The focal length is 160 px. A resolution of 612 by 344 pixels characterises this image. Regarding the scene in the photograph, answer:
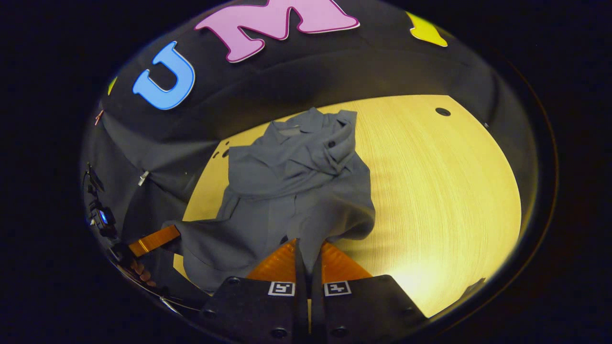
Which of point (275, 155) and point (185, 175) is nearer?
point (275, 155)

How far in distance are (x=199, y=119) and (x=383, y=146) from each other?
0.673 meters

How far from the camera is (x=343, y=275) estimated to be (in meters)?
0.073

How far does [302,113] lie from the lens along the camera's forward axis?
0.514 metres

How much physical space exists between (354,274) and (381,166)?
26.4 centimetres

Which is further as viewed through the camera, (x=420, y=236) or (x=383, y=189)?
(x=383, y=189)

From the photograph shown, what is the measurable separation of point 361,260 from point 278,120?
1.915 ft

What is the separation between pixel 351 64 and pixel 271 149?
36.0 cm

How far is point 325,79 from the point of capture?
377 millimetres

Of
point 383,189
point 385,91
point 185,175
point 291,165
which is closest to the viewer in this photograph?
point 383,189

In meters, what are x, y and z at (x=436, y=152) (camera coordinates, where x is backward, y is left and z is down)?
(-0.249, -0.290, -0.061)

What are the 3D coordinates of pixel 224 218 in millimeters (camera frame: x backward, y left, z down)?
(-332, 206, 120)

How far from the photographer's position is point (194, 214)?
1.416 ft

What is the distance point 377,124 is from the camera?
1.212ft

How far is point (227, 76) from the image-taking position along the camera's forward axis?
0.315 meters

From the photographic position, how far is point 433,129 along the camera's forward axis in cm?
28.3

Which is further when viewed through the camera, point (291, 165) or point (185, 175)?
point (185, 175)

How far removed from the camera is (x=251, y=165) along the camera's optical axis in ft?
1.173

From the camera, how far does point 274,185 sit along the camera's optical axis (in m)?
0.331

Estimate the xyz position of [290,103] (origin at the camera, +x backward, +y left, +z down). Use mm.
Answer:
(-486, 58, -291)

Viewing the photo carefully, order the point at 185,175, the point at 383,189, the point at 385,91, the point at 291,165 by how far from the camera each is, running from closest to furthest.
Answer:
the point at 383,189
the point at 291,165
the point at 385,91
the point at 185,175

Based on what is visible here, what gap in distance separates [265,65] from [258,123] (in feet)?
1.045

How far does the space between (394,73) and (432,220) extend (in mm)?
472
